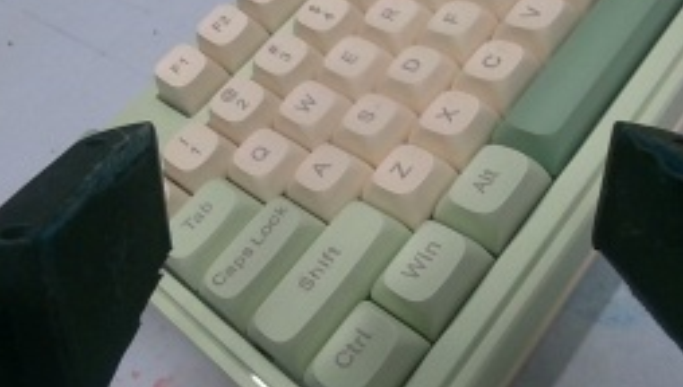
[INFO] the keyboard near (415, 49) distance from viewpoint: 6 inches
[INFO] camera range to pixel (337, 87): 6 inches
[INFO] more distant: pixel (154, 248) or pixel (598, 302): pixel (598, 302)
